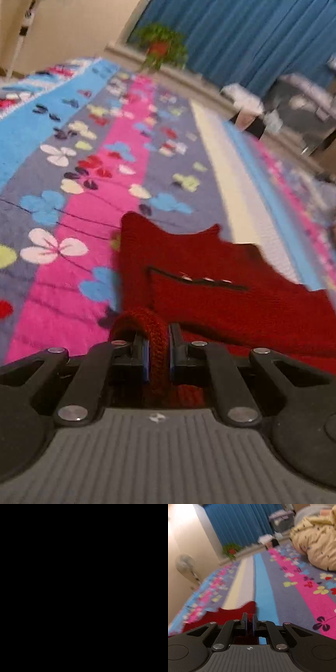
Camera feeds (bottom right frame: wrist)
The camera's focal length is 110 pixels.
So which is further, the potted plant at x=231, y=549 or the cream star-print quilt at x=329, y=542?
A: the cream star-print quilt
B: the potted plant
Answer:
B: the potted plant
Estimate the distance between the camera and the standing fan at x=185, y=564.
A: 3.56 m
B: 1.81 m
Answer:
B: 1.81 m
From where the camera stands, is the spot at pixel x=224, y=518 or the spot at pixel x=242, y=629 closer?
A: the spot at pixel x=242, y=629
B: the spot at pixel x=224, y=518
Answer:
A: the spot at pixel x=242, y=629
